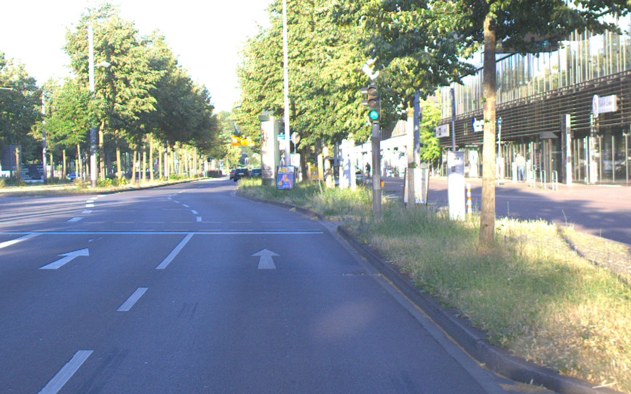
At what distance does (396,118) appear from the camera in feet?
130

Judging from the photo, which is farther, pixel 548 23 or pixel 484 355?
pixel 548 23

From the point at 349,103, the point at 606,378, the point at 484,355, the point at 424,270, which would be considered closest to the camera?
the point at 606,378

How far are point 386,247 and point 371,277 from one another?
3.79 meters

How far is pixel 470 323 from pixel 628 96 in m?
55.1

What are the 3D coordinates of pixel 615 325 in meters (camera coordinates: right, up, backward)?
(2.31, -0.98, -11.78)

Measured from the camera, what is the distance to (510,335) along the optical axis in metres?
11.3

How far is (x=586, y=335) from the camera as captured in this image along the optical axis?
11.1 meters

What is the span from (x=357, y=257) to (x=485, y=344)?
1156 cm

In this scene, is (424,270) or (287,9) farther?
(287,9)

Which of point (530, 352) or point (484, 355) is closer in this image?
point (530, 352)

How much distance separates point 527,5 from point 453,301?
628 centimetres

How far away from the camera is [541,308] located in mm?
13246

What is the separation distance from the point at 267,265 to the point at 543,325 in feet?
31.0

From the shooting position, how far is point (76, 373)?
421 inches

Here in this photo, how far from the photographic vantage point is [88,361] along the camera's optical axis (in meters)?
11.2

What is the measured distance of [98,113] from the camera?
7612 cm

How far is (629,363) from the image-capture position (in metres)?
9.85

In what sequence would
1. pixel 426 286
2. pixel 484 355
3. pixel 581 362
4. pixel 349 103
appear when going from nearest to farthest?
pixel 581 362 → pixel 484 355 → pixel 426 286 → pixel 349 103

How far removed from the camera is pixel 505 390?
33.2 ft

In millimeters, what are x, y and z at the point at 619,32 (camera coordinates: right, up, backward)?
(4023, 2173, -20148)

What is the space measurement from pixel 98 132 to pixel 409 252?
57.3 metres

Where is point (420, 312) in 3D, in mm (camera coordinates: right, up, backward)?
(1035, -1133, -15020)
